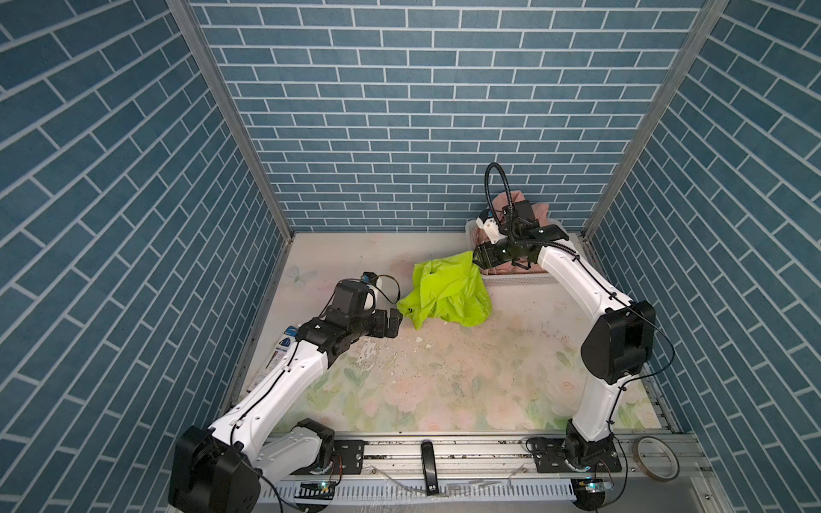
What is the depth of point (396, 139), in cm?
98.4
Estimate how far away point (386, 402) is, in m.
0.840
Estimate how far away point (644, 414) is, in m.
0.820
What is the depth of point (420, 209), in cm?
120.8
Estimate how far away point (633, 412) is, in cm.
82.4
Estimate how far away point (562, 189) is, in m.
1.132
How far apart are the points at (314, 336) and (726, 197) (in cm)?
91.9
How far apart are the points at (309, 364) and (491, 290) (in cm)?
68.3
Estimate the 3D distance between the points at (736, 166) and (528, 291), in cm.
59.2
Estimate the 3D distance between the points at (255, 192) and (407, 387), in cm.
81.9
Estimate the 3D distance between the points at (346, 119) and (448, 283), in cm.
57.2
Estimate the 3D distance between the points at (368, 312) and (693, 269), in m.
0.803
